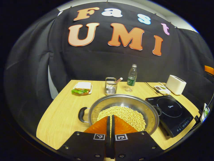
> whether the pot at column 124, row 111 is farther from the viewer than the point at column 85, row 63
Write 1 for yes and 0 for no.
0
> whether the point at column 87, row 118 is farther from the viewer than the point at column 113, row 83
Write 1 for yes and 0 for no.
0
> whether the point at column 154, row 48 is farther from the viewer than the point at column 109, row 107
Write 1 for yes and 0 for no.
1
> whether the point at column 87, row 73 is farther from the viewer than the point at column 126, row 99
Write 1 for yes and 0 for no.
1
